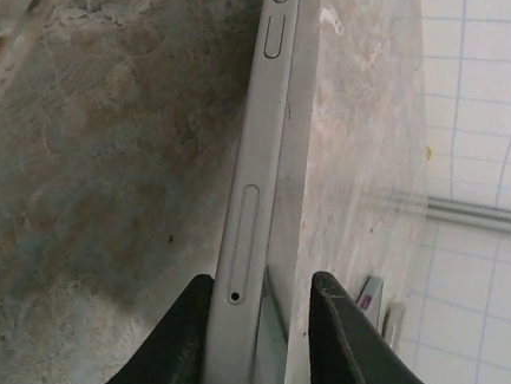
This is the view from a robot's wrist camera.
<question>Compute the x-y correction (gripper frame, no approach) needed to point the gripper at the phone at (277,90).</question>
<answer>0.002 metres right, 0.039 metres up</answer>
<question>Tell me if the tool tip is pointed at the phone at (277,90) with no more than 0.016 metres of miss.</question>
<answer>no</answer>
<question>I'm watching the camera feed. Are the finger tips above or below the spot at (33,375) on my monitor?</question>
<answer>above</answer>
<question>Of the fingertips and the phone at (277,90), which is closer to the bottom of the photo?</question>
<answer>the fingertips</answer>
